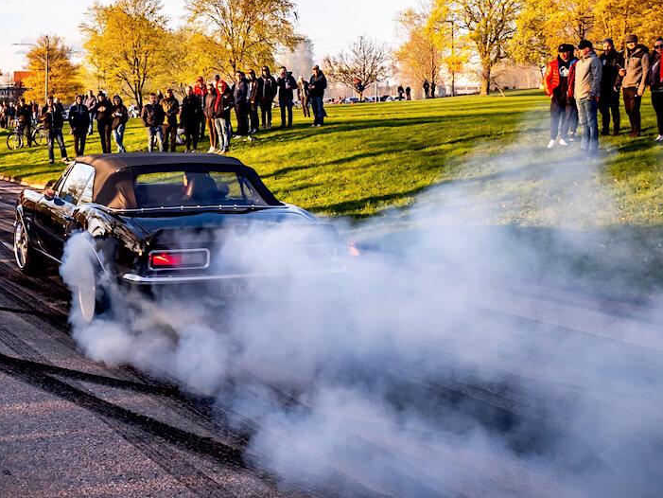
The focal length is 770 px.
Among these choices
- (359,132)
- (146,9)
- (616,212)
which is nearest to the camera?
(616,212)

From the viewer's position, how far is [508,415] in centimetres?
421

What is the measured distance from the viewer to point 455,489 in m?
3.31

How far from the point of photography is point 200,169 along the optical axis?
6.26 meters

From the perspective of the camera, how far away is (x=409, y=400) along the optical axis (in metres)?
4.39

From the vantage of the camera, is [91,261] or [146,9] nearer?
[91,261]

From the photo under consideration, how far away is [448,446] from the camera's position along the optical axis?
12.4 feet

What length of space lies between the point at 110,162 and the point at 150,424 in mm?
2932

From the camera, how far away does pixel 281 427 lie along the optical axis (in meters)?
3.98

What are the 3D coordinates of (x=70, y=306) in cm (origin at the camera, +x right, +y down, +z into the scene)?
(-226, 50, 668)

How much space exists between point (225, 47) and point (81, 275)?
42486mm

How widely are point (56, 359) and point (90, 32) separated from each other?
5357cm

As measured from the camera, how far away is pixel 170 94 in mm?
22773

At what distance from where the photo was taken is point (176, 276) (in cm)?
521

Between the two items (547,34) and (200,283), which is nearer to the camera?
(200,283)

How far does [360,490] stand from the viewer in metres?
3.30

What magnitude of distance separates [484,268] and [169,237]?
13.2ft

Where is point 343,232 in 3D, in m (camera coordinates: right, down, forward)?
(0.16, -0.22, 10.41)

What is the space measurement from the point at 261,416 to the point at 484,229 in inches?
238

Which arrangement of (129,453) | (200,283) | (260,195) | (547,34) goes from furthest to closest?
(547,34) → (260,195) → (200,283) → (129,453)

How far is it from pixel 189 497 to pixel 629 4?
117 ft

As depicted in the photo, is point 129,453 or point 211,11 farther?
point 211,11

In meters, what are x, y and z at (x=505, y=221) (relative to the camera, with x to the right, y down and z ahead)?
(2.18, -0.35, 9.75)
